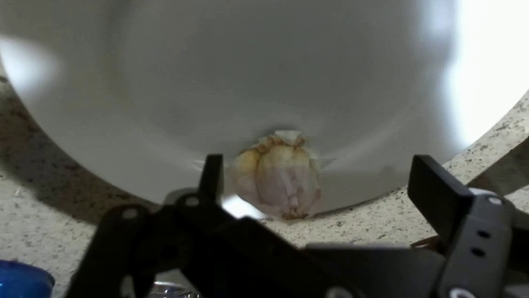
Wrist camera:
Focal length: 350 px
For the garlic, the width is 4.5 cm.
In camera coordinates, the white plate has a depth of 15.1 cm.
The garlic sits 17.9 cm from the camera.
